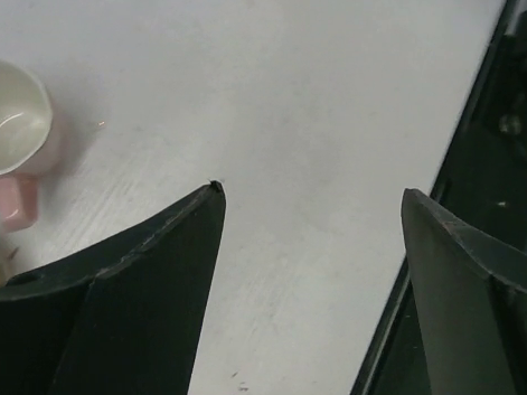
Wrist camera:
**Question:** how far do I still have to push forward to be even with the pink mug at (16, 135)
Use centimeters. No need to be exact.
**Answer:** Roughly 16 cm ahead of the tips.

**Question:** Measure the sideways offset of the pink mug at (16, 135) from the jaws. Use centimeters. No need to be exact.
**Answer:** For the pink mug at (16, 135): 27 cm left.

